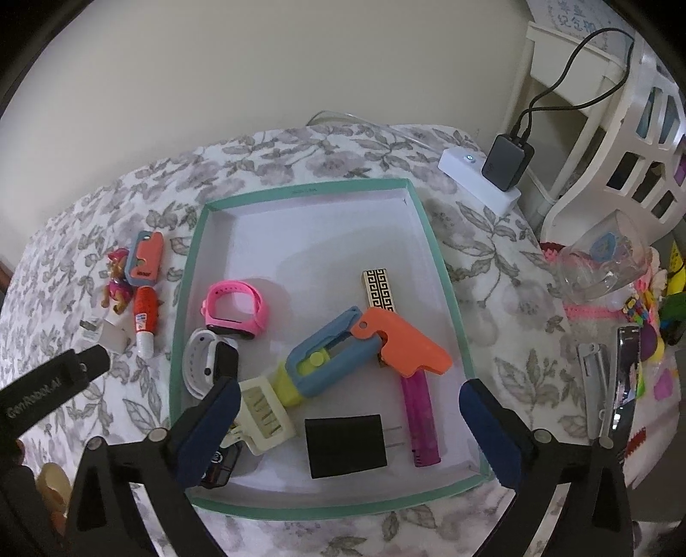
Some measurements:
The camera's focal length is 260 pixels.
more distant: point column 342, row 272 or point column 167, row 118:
Point column 167, row 118.
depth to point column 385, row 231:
262 mm.
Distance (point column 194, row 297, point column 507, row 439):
253 mm.
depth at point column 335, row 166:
315 mm.
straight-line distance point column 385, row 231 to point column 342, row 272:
66 mm.
